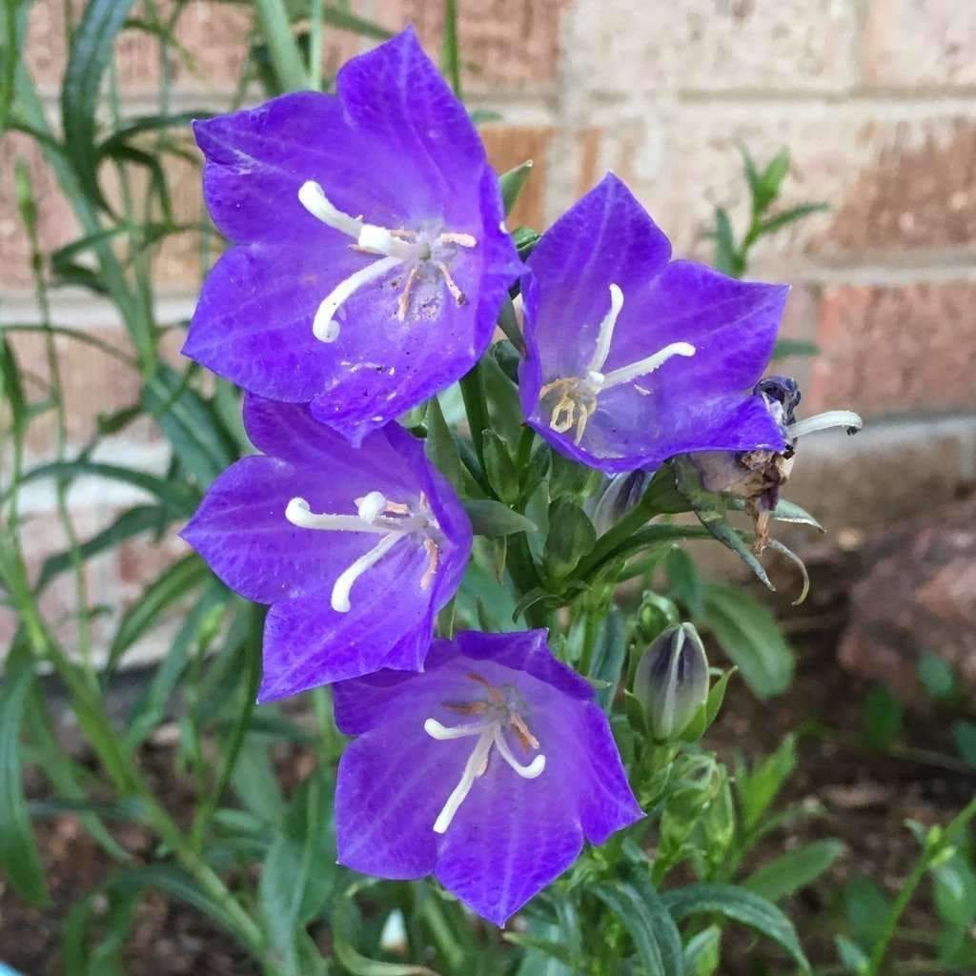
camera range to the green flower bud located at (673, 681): 20.9 centimeters.
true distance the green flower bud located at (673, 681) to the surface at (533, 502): 2.7 centimeters.
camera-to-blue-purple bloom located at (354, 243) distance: 20.8 centimeters.
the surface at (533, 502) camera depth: 21.1 centimeters.
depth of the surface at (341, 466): 20.7 centimeters.
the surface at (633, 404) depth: 20.8 centimeters.
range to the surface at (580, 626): 22.6 centimeters.
